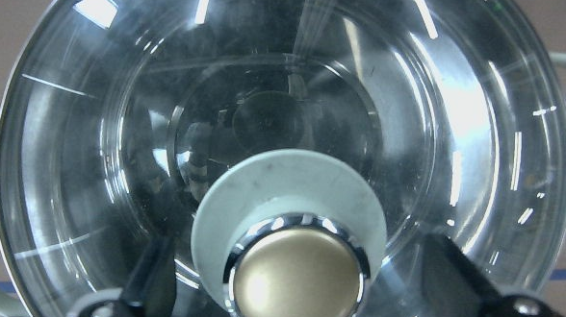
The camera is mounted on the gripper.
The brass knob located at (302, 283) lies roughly 1 in from the fingertips.
